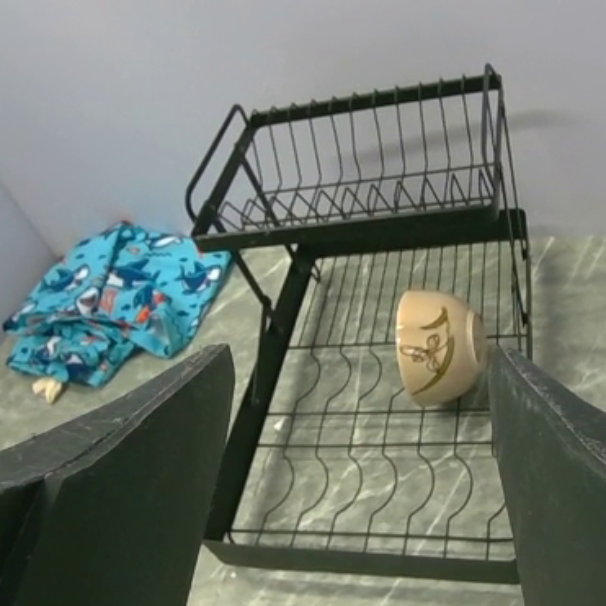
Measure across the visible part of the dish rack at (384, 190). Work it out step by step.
Real size ≈ 45.5 cm
Opposite edges: (350, 94), (376, 574)
Apparent size = √((376 − 350)² + (574 − 94)²) = 481 px
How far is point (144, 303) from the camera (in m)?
0.875
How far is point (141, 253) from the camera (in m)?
0.955
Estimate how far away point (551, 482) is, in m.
0.097
